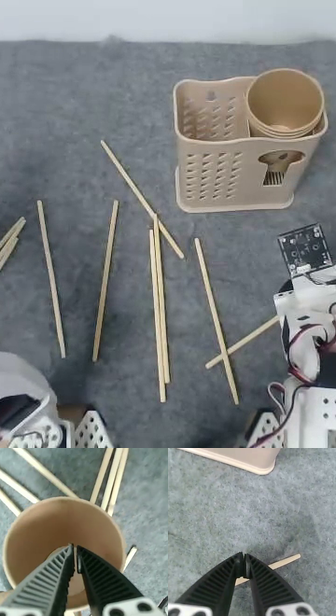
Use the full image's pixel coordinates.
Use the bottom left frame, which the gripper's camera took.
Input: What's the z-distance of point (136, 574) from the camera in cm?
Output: 25.5
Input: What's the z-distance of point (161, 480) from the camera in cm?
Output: 18.7
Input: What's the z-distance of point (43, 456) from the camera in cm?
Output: 18.3
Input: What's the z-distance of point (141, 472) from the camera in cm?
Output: 18.1
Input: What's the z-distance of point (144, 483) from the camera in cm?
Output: 18.7
